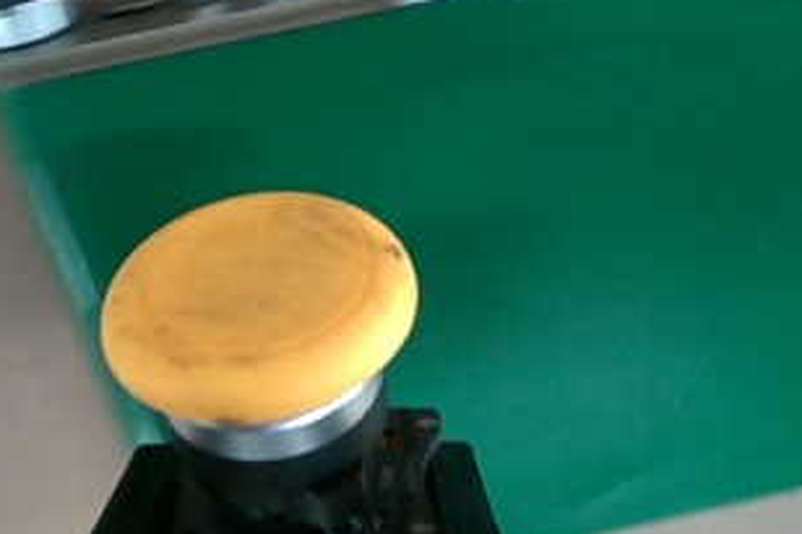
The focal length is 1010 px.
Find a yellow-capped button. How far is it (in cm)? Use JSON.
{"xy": [264, 308], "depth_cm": 12.1}
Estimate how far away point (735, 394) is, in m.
0.23
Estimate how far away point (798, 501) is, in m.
0.36
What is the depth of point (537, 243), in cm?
20.8
